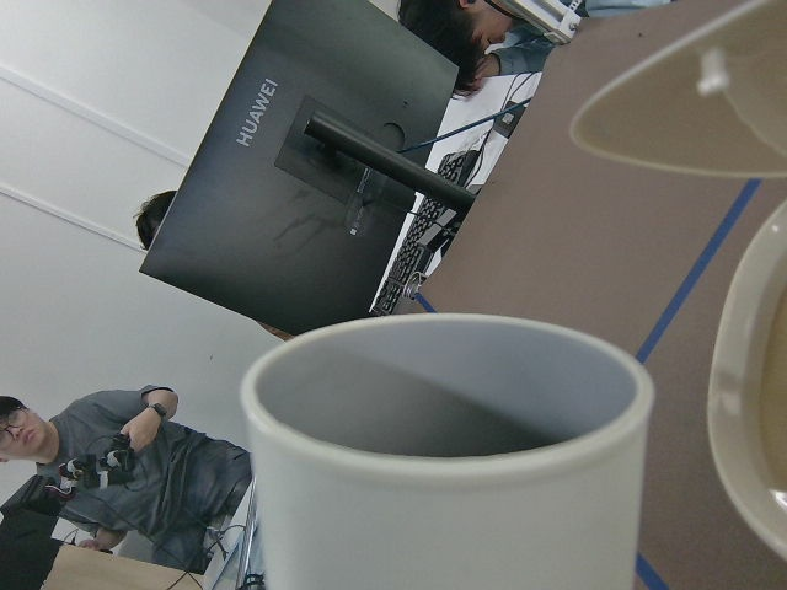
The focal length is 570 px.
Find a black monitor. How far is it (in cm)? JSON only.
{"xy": [279, 230], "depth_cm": 80.9}
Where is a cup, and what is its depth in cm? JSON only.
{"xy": [518, 478], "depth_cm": 8.5}
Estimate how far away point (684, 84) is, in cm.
11.1
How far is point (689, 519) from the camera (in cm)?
32.1
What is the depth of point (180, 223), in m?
0.76
